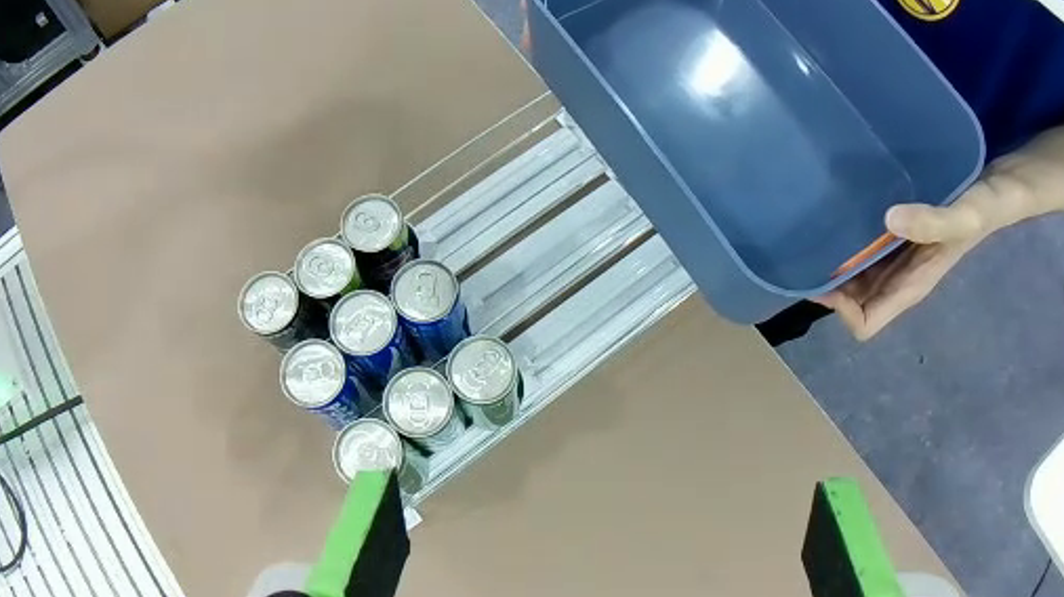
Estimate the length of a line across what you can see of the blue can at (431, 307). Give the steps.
Real size ≈ 4.6 cm
Opposite edges: (403, 321), (458, 296)
Apparent size = sqrt((458 - 403)^2 + (321 - 296)^2) = 60 px
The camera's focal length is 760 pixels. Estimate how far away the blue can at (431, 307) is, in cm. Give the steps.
Depth = focal length * real size / apparent size = 760 * 4.6 / 60 = 58.3 cm
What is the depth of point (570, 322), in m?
0.703
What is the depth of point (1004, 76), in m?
0.505
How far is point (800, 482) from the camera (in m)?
0.671
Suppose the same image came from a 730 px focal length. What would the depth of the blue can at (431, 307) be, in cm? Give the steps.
Depth = focal length * real size / apparent size = 730 * 4.6 / 60 = 56.0 cm
